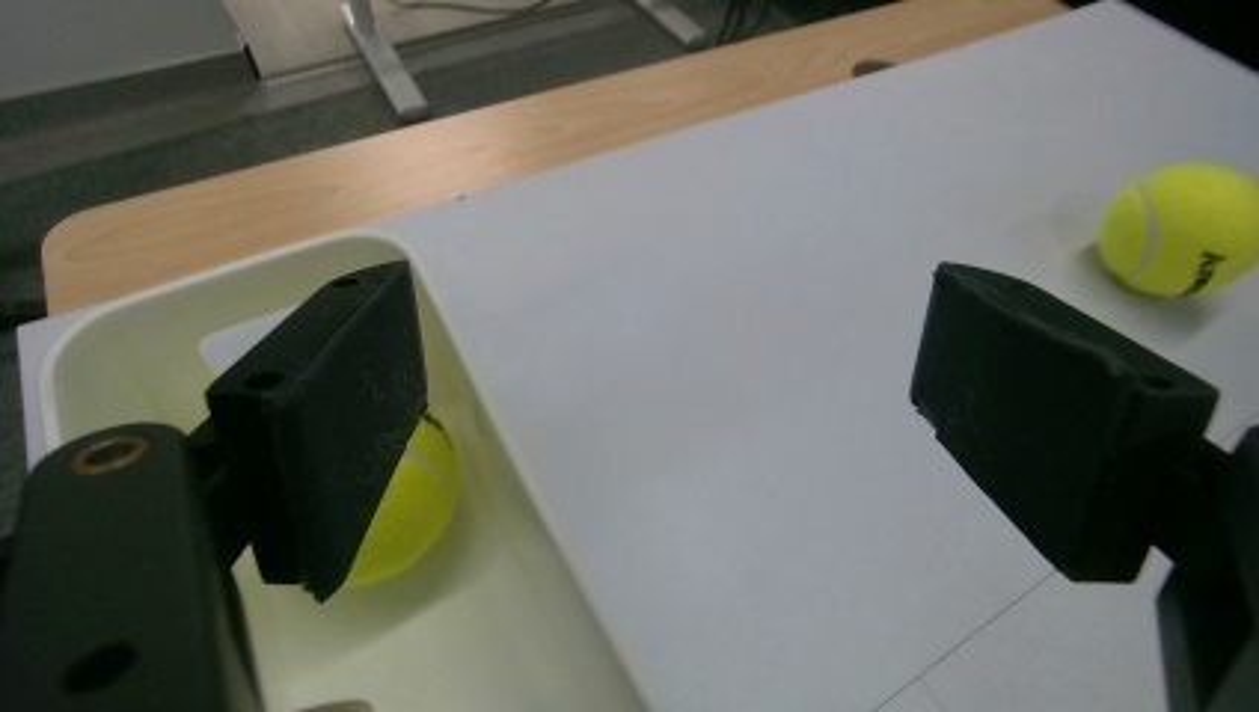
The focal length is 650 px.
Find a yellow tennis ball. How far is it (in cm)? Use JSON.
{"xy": [414, 517], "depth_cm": 19.7}
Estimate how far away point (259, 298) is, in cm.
19.9
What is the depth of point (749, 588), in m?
0.236
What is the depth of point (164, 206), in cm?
36.1
